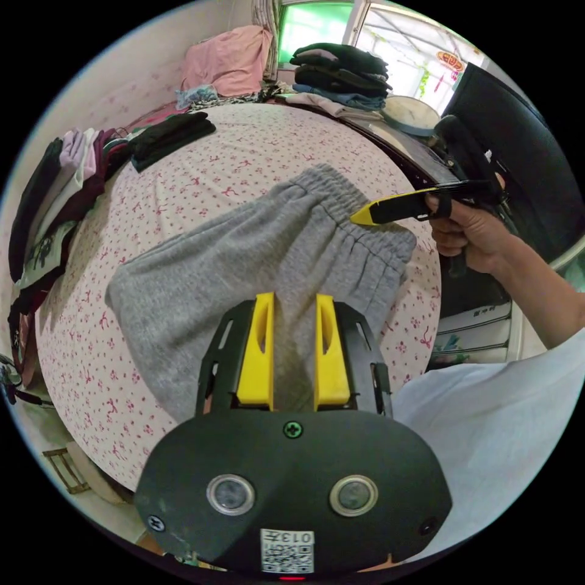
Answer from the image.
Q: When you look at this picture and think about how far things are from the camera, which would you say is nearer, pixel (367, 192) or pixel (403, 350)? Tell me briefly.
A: The closer one is pixel (403, 350).
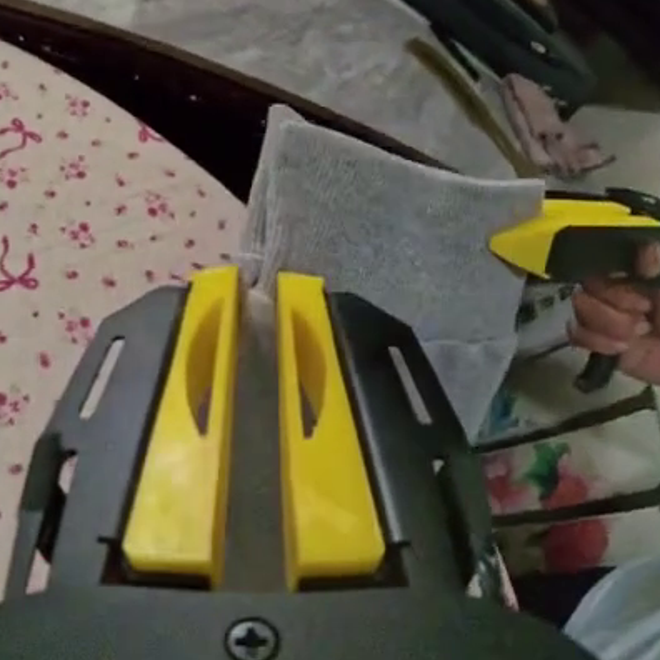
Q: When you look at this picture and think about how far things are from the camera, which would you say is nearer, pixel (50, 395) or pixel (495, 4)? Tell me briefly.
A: The closer one is pixel (50, 395).
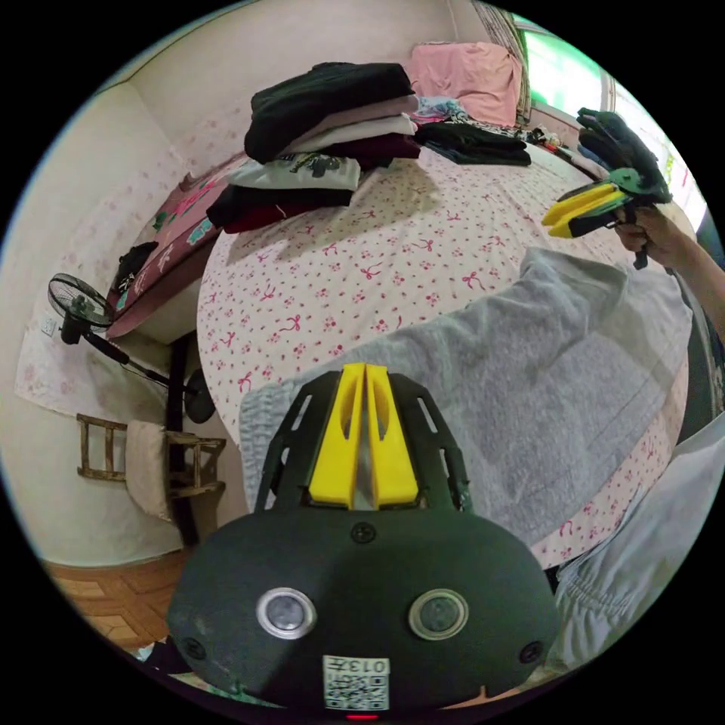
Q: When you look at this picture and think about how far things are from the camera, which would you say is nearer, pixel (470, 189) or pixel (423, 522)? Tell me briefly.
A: The closer one is pixel (423, 522).
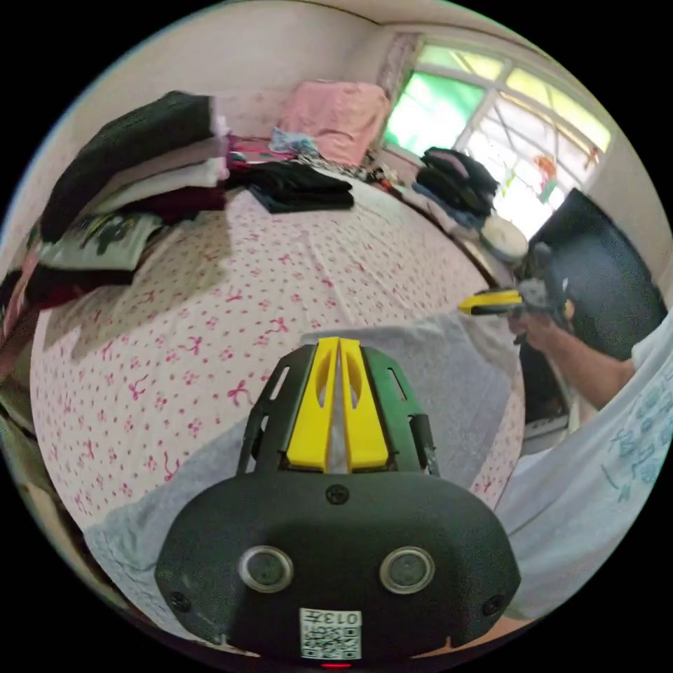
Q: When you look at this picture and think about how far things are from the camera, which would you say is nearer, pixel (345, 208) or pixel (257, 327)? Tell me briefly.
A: The closer one is pixel (257, 327).
